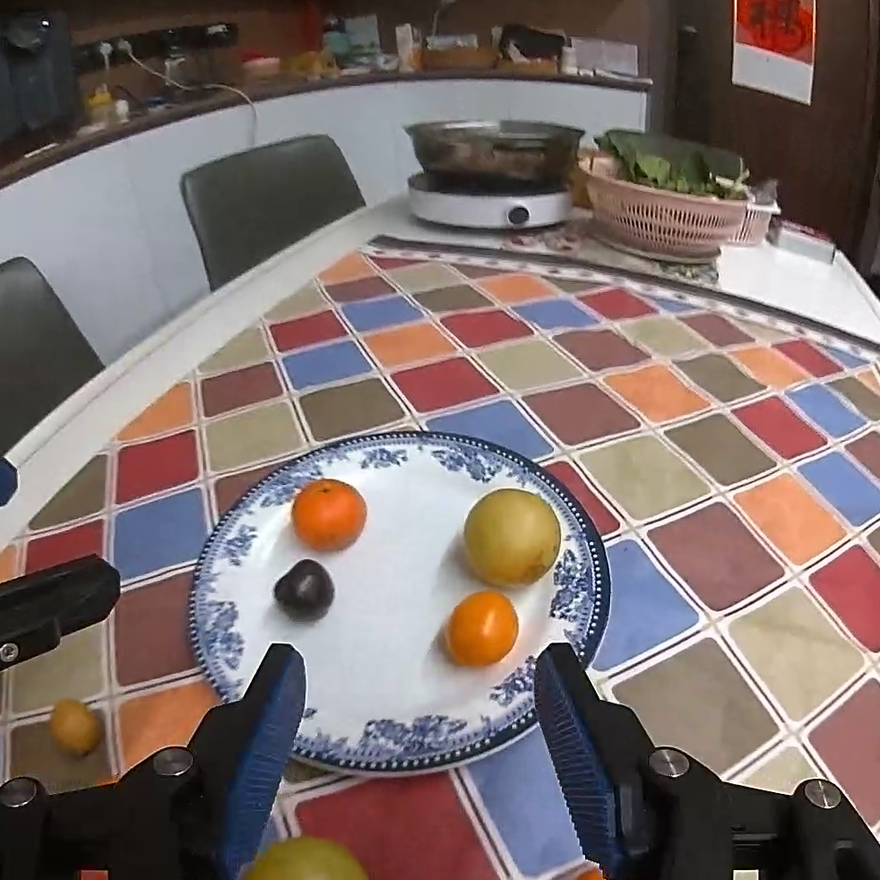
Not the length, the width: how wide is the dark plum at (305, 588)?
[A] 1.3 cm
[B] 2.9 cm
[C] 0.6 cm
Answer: [B] 2.9 cm
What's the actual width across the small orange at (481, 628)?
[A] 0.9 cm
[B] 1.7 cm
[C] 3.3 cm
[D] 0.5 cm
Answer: [C] 3.3 cm
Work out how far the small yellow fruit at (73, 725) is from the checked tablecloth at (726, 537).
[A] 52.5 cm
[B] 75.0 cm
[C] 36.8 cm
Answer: [C] 36.8 cm
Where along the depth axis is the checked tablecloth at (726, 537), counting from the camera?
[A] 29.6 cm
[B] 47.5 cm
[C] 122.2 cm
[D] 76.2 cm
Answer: [A] 29.6 cm
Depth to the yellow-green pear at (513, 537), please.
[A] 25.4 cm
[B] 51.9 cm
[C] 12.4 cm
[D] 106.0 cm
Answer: [A] 25.4 cm
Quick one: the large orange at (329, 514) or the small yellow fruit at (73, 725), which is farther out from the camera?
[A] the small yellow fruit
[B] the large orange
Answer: [B] the large orange
